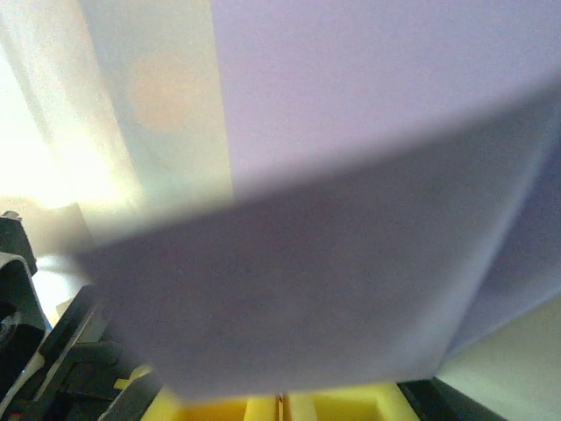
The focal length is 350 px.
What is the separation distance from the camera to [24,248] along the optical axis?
103mm

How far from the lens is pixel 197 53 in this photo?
3.99 inches

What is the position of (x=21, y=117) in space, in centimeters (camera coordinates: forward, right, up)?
(58.6, -44.3, 16.1)

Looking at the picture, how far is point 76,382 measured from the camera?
0.387 feet

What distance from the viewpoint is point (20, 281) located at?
0.094 metres

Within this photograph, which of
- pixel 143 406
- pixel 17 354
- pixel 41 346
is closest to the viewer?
pixel 143 406

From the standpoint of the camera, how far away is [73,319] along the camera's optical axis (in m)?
0.144

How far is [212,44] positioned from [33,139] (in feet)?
2.157

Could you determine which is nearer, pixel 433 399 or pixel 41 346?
pixel 433 399

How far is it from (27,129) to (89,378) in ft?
2.082

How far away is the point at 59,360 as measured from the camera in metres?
0.128

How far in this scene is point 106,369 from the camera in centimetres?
12.2

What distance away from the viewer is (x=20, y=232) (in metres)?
0.102

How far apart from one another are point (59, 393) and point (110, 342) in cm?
2.2

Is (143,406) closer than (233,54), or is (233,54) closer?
(143,406)

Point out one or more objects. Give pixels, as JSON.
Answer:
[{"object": "paper", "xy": [298, 281]}]

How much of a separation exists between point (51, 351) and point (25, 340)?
0.111 ft

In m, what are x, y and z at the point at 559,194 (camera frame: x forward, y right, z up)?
(0.070, 0.057, 0.003)
